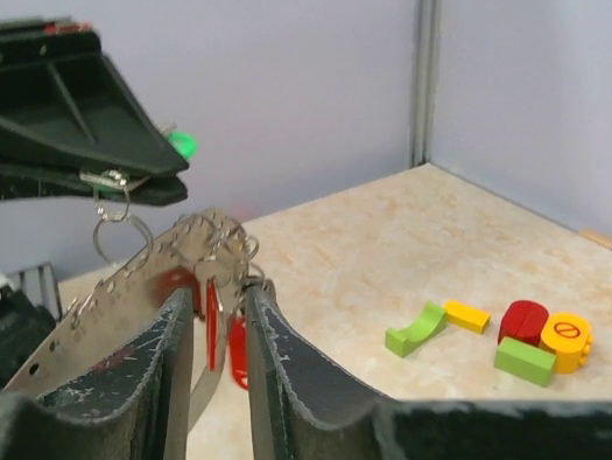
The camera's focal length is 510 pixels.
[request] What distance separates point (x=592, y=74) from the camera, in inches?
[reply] 28.4 in, roughly.
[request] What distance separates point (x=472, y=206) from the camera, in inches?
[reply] 33.8 in, roughly.
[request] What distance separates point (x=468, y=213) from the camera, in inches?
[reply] 33.1 in, roughly.
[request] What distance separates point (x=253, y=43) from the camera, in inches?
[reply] 30.9 in, roughly.
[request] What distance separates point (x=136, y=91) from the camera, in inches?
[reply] 28.4 in, roughly.
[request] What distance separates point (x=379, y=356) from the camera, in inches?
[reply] 23.0 in, roughly.
